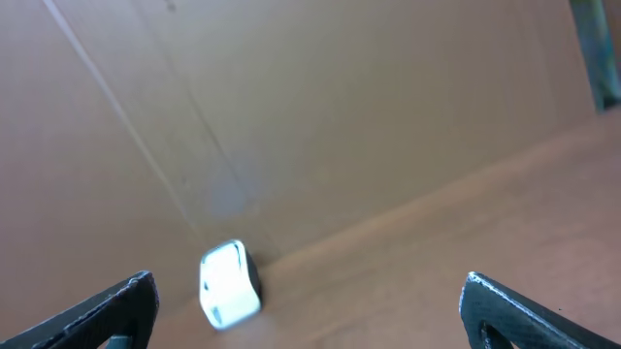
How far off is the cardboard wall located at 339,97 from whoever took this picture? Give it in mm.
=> 582 mm
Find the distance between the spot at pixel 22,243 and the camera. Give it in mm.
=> 694 mm
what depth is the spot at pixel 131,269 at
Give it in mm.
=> 701 mm
